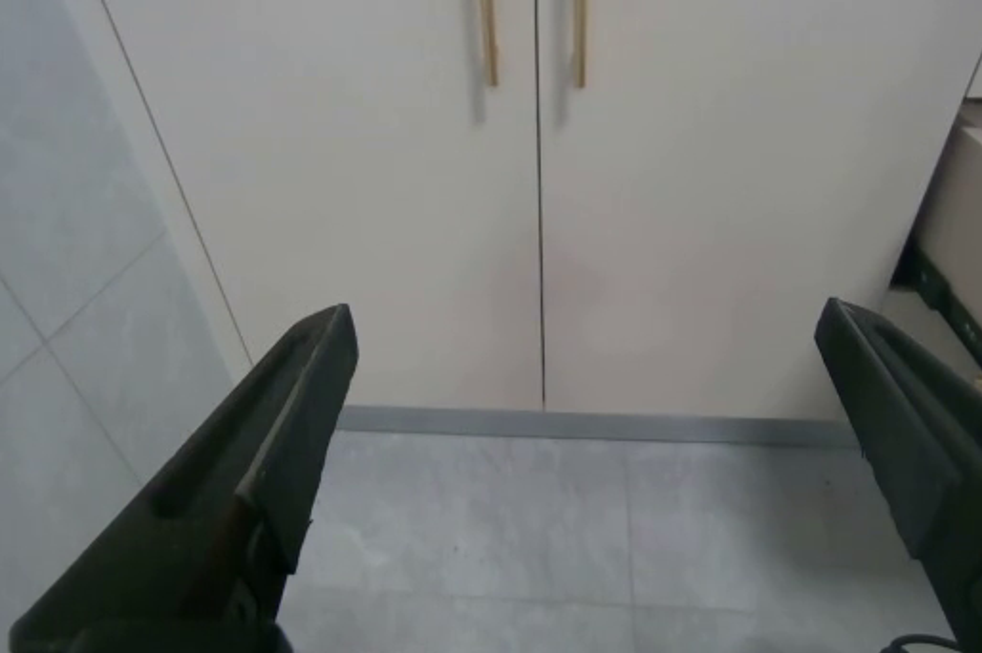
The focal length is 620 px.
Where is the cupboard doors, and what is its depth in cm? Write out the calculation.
Location: (700, 191)
Edge pixels: (543, 209), (916, 209)
Span in the image = 916 − 543 = 373 px
Actual span ≈ 42.2 cm
Distance from the camera = focal length × actual span / span in the image = 620 × 42.2 / 373 = 70.1 cm
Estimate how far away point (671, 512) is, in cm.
92.7
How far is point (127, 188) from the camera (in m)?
0.669
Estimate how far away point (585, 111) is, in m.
0.642
